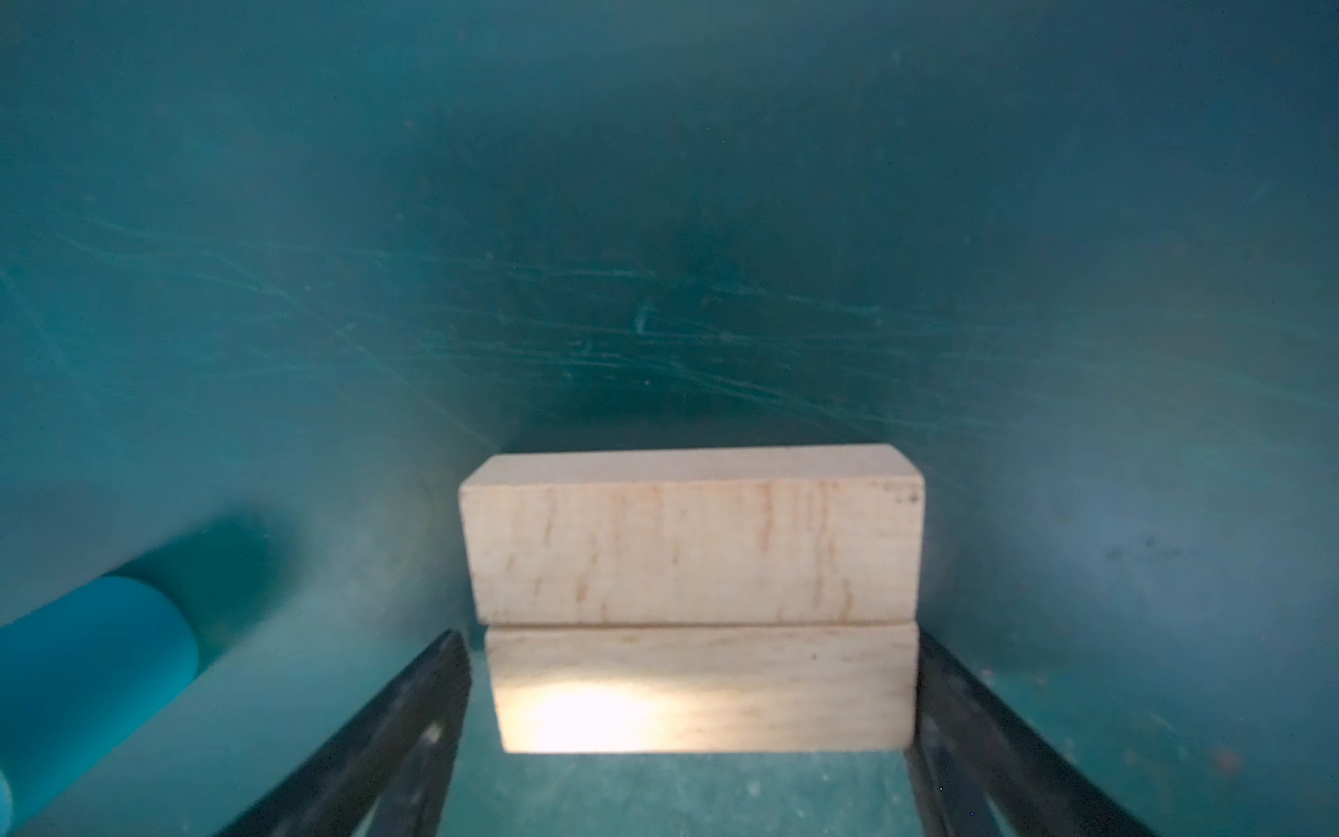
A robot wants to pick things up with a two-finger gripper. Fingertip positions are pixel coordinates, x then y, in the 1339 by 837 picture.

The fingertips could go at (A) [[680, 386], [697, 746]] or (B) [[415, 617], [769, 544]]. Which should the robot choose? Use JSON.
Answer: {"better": "A", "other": "finger_hits_object"}

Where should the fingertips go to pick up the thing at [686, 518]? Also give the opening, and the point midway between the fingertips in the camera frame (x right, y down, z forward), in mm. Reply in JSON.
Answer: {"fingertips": [[495, 681], [932, 575]], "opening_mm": 90, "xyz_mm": [5, 46, 93]}

